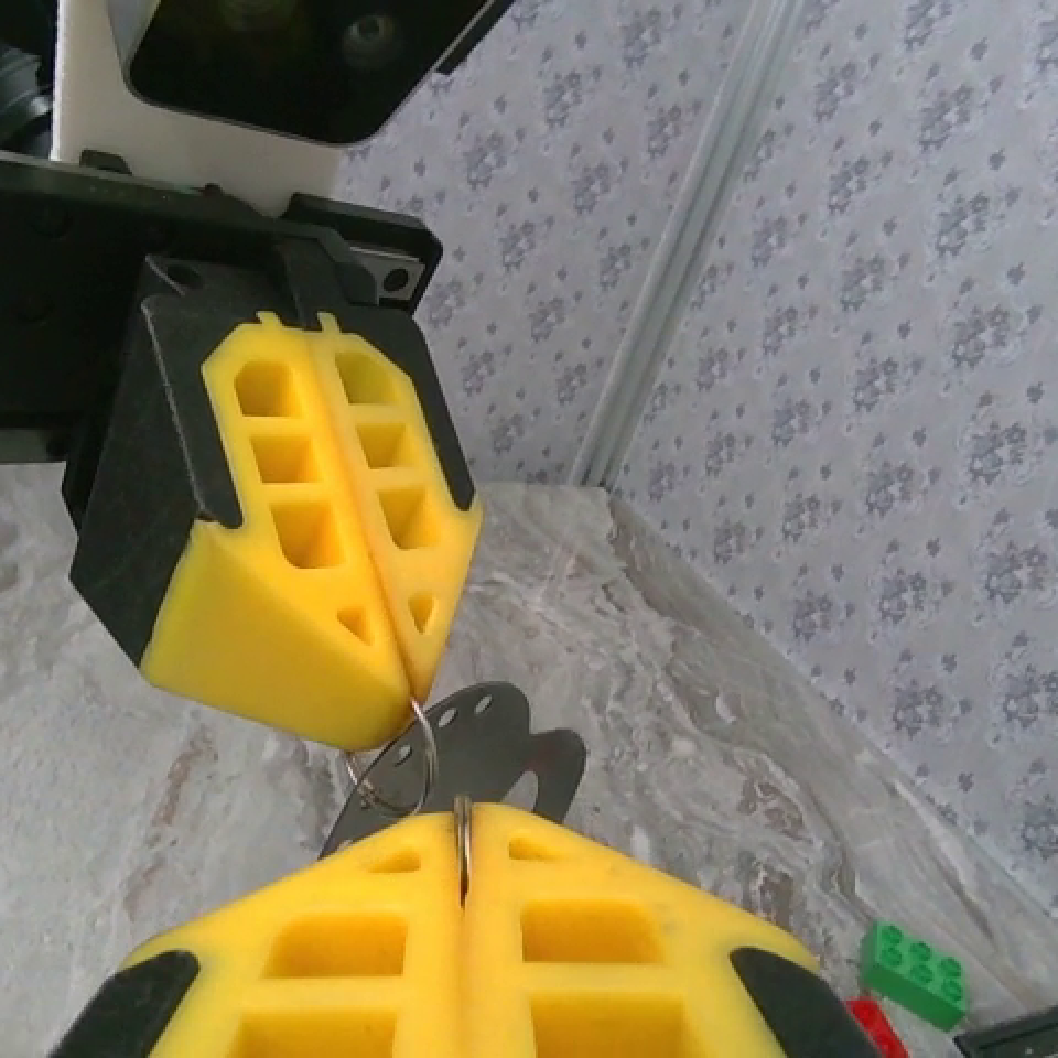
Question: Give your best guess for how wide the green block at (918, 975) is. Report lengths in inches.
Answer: 1.4 in

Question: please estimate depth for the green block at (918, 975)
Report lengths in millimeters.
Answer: 451 mm

